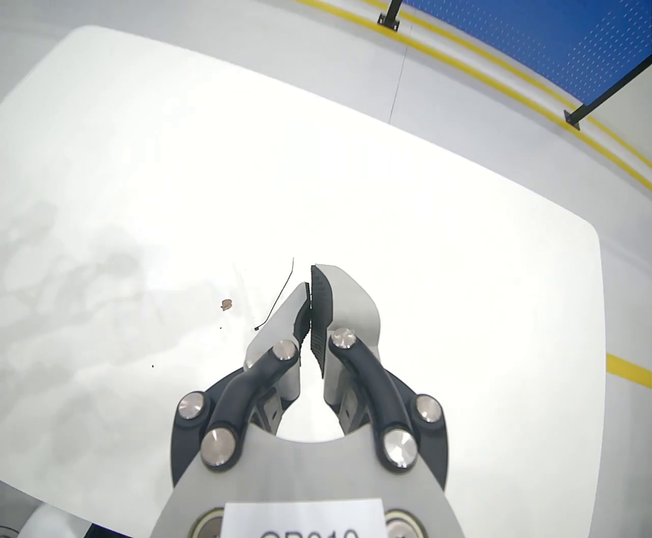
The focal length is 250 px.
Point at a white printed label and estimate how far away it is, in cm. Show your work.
Location: (360, 518)
Endpoints: (223, 518), (384, 518)
Size in pixels = 384 - 223 = 161 px
Physical size: about 3.1 cm
Distance from the camera = focal length * physical size / size in pixels = 250 * 3.1 / 161 = 4.8 cm
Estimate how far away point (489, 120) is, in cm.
152.3
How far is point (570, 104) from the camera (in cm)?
165.8
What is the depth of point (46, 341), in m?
0.23
